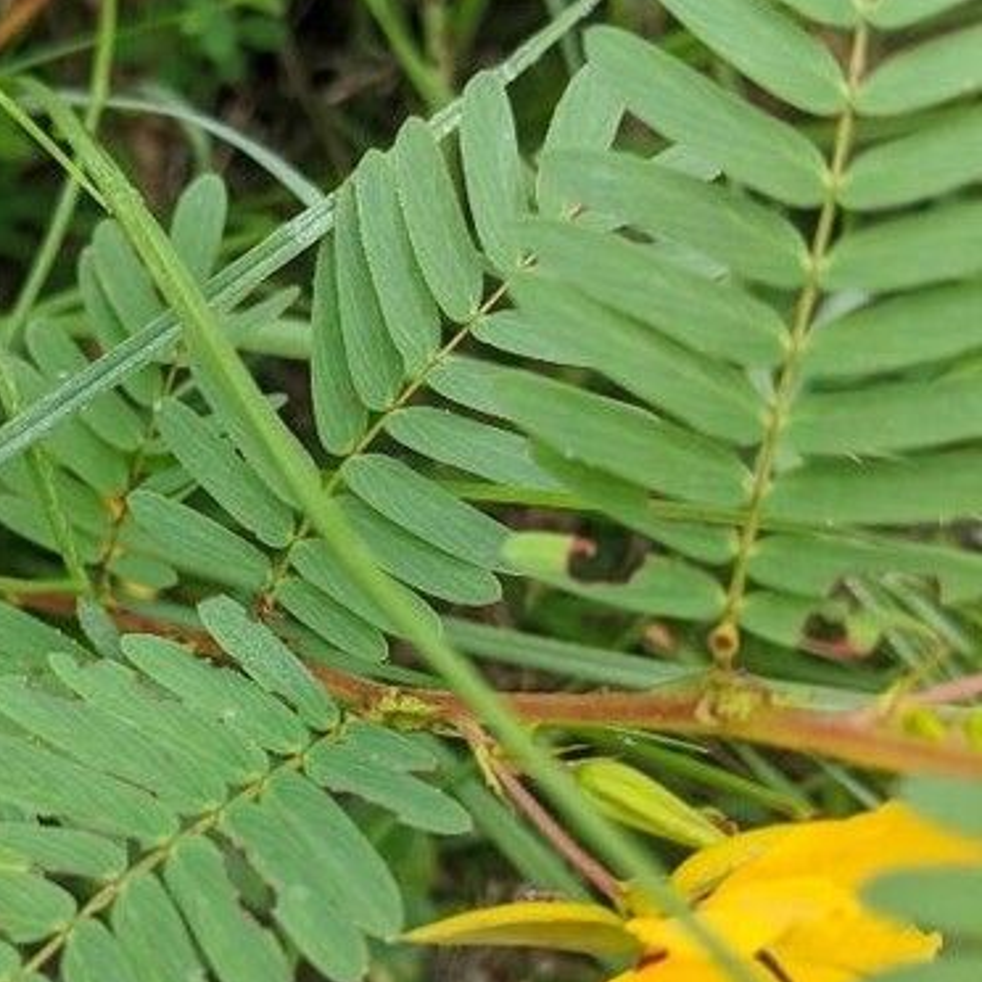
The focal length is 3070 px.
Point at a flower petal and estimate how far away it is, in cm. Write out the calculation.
Location: (531, 927)
Endpoints: (407, 933), (629, 933)
Apparent span = 629 - 407 = 222 px
Physical span: about 1.3 cm
Distance from the camera = focal length * physical span / apparent span = 3070 * 1.3 / 222 = 18.0 cm
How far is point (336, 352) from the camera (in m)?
0.199
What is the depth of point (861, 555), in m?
0.174
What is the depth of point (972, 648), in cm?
23.9
